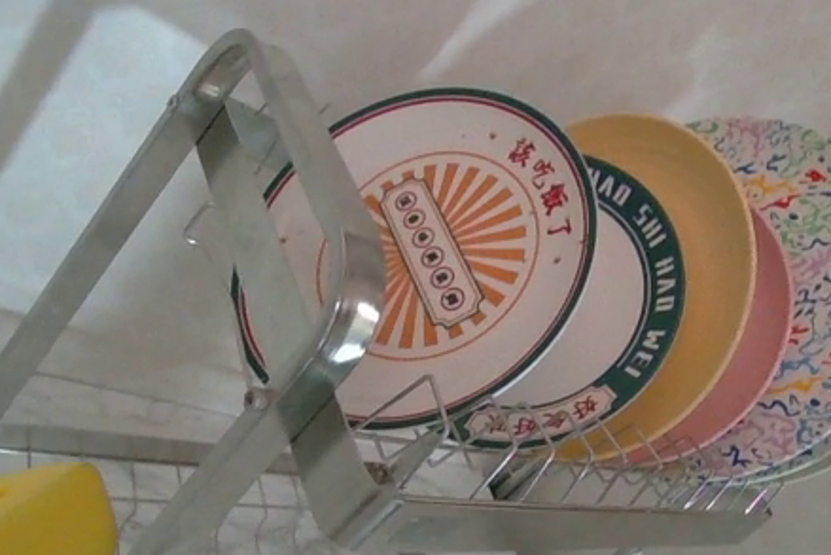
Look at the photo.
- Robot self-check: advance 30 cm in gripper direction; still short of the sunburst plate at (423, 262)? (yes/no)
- No
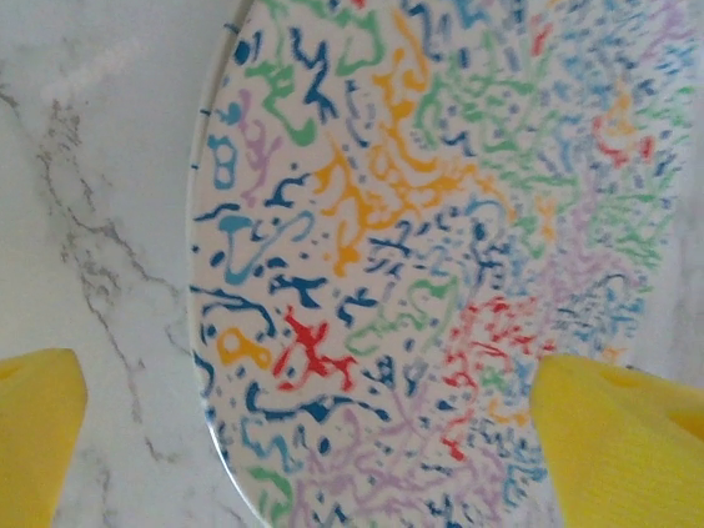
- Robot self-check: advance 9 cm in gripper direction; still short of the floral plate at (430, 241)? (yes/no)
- No
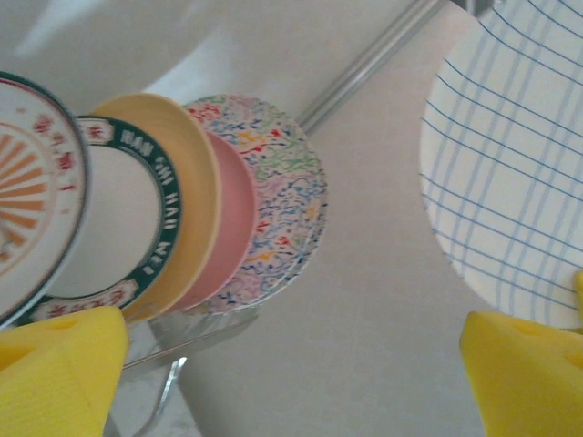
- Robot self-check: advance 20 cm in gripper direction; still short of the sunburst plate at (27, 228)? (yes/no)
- No
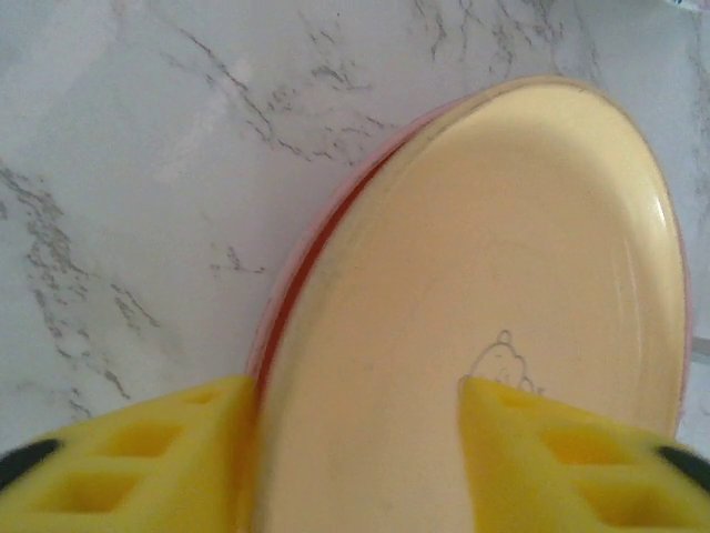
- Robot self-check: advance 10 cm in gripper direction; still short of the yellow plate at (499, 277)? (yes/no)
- No
